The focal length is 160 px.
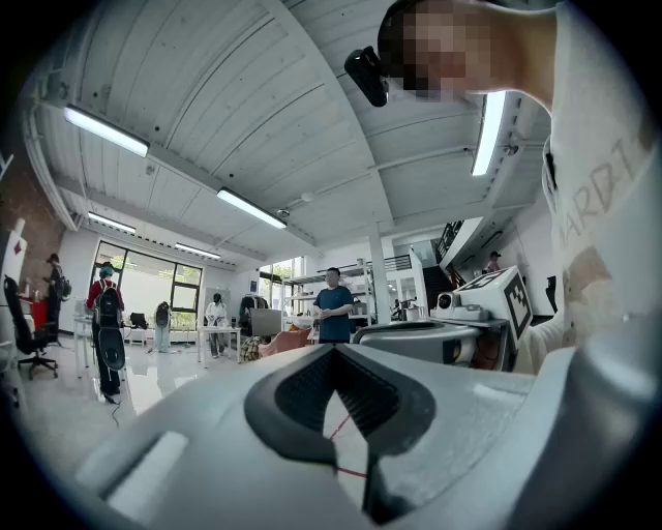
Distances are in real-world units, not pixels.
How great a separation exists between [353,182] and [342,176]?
0.663 ft

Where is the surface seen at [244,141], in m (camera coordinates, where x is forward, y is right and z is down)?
(1.347, -0.995, -1.412)

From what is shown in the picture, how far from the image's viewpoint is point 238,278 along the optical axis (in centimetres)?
569.5

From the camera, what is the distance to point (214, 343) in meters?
2.906

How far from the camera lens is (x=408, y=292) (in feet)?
30.411

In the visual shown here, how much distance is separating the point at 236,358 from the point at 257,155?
4.013 meters

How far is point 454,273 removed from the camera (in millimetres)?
5396

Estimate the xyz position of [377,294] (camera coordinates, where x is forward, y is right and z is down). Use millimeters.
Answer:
(2880, 844, 546)

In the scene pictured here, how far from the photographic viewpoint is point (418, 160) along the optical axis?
1701 millimetres

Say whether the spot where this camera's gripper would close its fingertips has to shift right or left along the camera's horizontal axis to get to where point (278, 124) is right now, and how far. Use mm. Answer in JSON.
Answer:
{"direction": "left", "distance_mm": 566}

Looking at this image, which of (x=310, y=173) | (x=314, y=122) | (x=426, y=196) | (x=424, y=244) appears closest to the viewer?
(x=314, y=122)

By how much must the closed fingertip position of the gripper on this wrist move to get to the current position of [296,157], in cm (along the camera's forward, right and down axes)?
(156.8, -45.6, -139.0)

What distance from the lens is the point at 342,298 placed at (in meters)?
2.102

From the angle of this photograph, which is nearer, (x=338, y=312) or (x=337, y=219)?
(x=338, y=312)

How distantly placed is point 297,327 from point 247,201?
6.411ft

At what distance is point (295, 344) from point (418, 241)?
9.493 metres

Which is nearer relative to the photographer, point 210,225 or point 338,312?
point 338,312

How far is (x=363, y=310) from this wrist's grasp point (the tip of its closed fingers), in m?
2.667

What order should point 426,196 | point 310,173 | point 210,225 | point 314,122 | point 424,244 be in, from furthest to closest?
point 424,244 > point 210,225 > point 426,196 > point 310,173 > point 314,122

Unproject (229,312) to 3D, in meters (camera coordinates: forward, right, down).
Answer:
(4.728, -3.594, 1.608)

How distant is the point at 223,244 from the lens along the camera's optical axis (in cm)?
357.7

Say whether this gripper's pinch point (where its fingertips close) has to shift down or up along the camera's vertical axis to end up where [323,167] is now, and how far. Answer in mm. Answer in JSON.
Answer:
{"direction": "up", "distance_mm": 1352}

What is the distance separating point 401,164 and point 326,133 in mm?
1078

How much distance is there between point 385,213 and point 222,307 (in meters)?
4.189

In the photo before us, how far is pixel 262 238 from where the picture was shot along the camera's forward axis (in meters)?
3.694

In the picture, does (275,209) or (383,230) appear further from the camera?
(383,230)

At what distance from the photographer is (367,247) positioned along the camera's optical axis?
734.9cm
